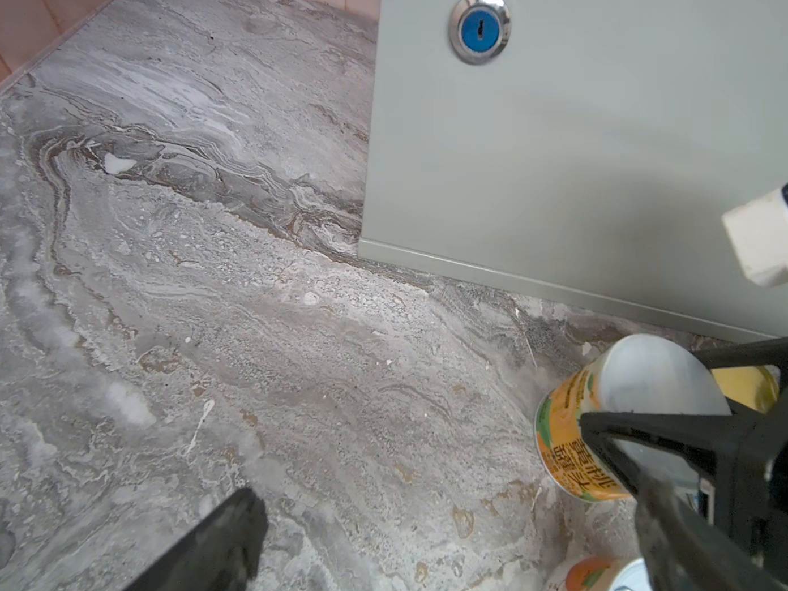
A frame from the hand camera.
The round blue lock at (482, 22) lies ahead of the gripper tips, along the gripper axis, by 12.8 centimeters.
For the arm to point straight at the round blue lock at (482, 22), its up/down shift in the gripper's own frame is 10.9 centimeters up.
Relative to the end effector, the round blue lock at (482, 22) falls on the right.
